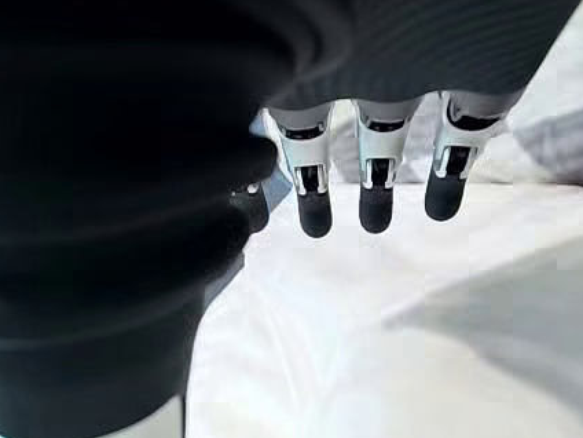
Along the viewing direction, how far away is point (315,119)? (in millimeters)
142
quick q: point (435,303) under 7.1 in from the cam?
nope
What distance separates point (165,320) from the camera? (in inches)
2.9
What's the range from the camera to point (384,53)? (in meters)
0.088
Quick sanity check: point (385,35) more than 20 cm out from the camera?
nope
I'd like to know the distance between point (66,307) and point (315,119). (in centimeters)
10.0
